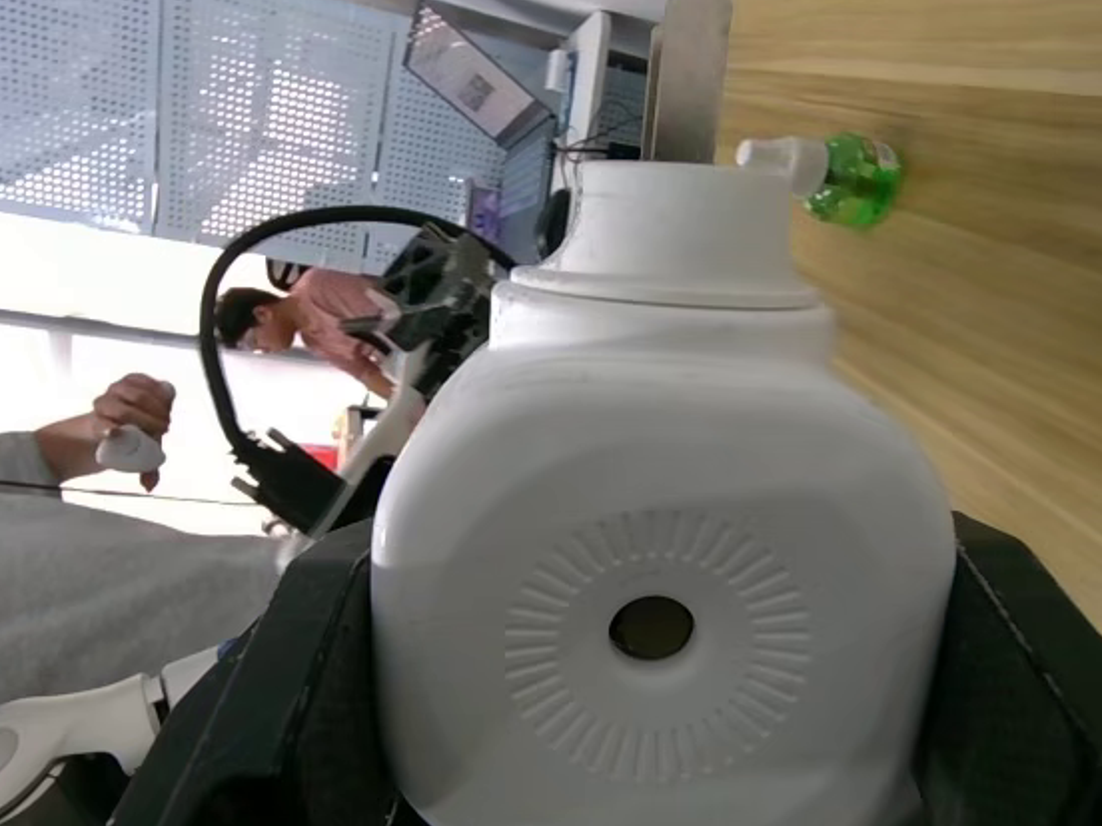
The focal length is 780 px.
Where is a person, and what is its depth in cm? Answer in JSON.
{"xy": [48, 547], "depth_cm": 78.9}
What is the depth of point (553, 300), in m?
0.074
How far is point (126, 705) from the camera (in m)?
0.380
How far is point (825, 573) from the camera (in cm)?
7.2
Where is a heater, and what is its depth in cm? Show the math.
Location: (651, 627)
Endpoints: (384, 487), (952, 560)
Size in pixels = √((952 - 384)² + (560 - 487)²) = 573 px
Physical size ≈ 5.5 cm
Distance = focal length · physical size / size in pixels = 780 · 5.5 / 573 = 7.5 cm
